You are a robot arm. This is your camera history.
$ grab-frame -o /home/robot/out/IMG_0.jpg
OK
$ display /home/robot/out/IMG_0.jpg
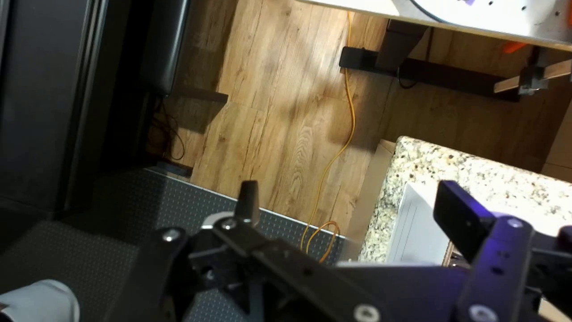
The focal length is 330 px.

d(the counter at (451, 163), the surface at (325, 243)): 1.05 meters
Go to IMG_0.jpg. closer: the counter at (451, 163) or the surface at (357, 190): The counter at (451, 163)
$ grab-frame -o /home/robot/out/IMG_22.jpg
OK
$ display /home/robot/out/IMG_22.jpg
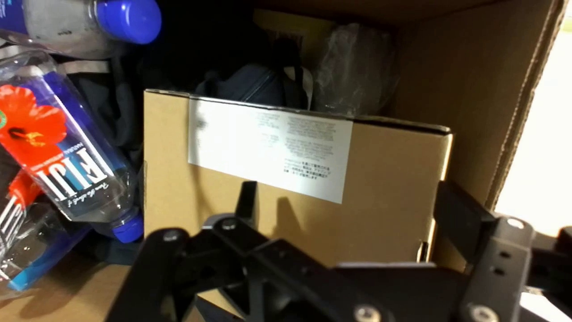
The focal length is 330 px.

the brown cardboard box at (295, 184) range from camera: 0.20 meters
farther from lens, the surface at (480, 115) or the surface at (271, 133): The surface at (271, 133)
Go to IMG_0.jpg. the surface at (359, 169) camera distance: 1.46 meters
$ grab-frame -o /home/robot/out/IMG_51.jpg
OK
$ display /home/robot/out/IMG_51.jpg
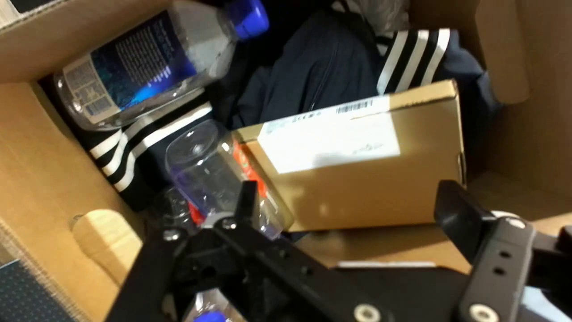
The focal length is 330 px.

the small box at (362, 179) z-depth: 0.33 meters
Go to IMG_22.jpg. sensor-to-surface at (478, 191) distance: 0.17 meters
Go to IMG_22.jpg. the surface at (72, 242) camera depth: 0.34 meters
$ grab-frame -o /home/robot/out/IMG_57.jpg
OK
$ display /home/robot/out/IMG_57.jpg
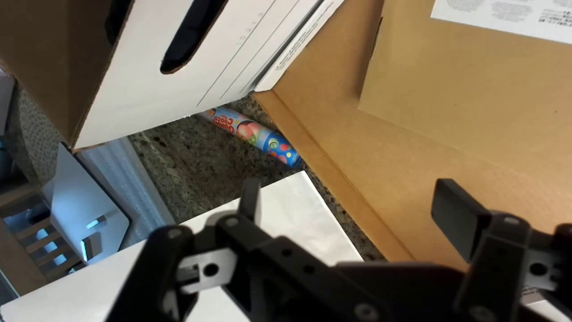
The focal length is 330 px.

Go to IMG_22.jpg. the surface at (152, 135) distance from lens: 0.24 meters
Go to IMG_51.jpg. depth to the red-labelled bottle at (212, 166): 0.29 meters
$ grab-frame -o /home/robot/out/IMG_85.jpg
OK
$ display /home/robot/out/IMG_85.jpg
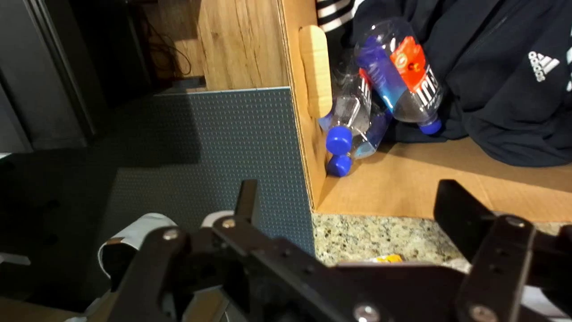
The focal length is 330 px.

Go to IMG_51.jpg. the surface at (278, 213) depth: 0.35 meters
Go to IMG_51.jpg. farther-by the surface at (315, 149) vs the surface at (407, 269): 0.22 meters
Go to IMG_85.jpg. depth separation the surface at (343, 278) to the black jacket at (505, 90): 0.30 meters
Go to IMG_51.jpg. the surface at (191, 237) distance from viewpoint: 0.11 meters
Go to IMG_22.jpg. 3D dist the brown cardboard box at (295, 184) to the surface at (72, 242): 0.27 meters
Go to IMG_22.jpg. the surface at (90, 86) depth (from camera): 0.28 meters
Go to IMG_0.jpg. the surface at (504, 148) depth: 1.32 meters
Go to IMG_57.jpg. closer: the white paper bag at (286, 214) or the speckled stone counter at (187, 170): The white paper bag
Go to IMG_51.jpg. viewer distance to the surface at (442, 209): 0.15 meters
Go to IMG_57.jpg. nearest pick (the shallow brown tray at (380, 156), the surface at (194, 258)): The surface at (194, 258)
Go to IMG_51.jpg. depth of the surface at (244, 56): 0.31 meters
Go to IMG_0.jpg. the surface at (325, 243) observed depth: 1.51 meters
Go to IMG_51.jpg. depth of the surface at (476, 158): 0.39 meters
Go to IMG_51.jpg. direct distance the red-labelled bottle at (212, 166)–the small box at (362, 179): 0.15 meters
